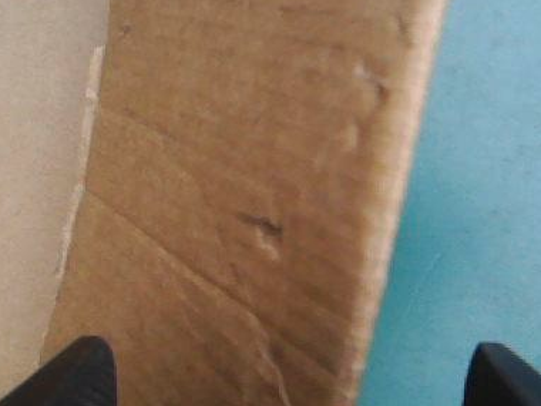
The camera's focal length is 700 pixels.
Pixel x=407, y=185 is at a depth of 0.20 m.
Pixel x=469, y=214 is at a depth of 0.20 m.
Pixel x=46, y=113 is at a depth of 0.20 m.
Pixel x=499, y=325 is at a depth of 0.20 m.
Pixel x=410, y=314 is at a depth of 0.20 m.
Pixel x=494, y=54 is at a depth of 0.19 m.
